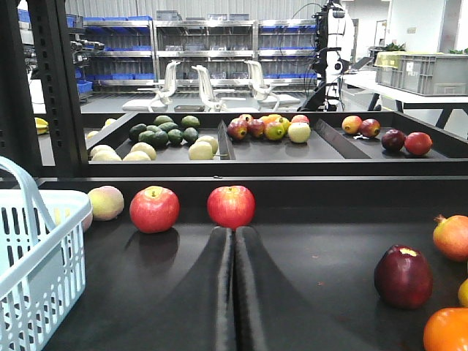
on the wrist cam picture how far up or down is the slotted basket from where the fingers aim
A: down by 21.3 centimeters B: up by 21.3 centimeters
A
Is the basket handle less than 80 centimeters from where the fingers end?
A: Yes B: No
A
Estimate the left/right move needed to align the gripper with the slotted basket.
A: right by 22.3 centimeters B: left by 22.3 centimeters
B
